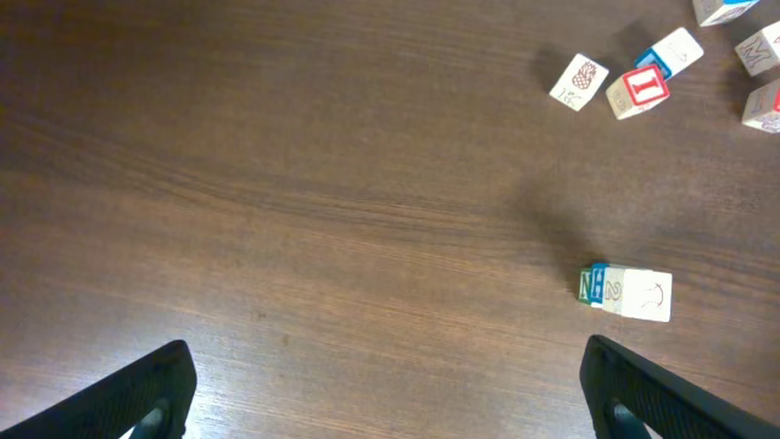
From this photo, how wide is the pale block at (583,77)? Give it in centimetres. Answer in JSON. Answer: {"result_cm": 3.0}
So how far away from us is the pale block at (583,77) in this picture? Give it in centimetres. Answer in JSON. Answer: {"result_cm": 32.8}
